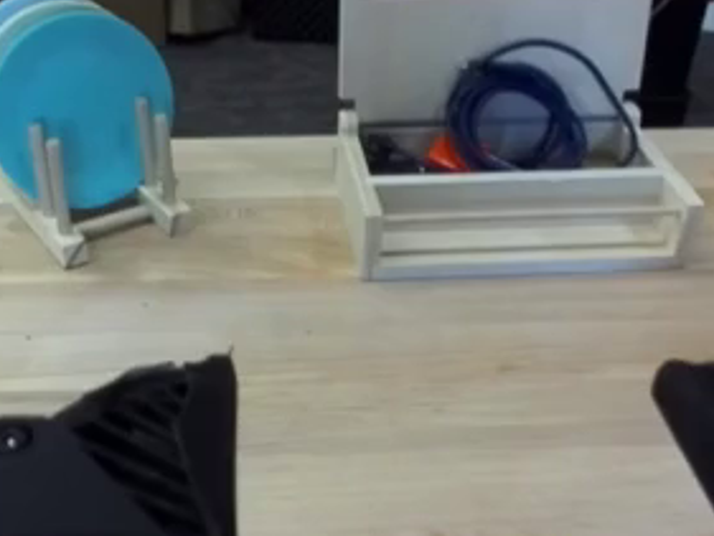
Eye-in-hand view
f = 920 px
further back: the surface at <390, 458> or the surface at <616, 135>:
the surface at <616, 135>
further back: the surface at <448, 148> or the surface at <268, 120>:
the surface at <268, 120>
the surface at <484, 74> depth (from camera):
57 centimeters
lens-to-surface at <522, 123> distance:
59 centimeters
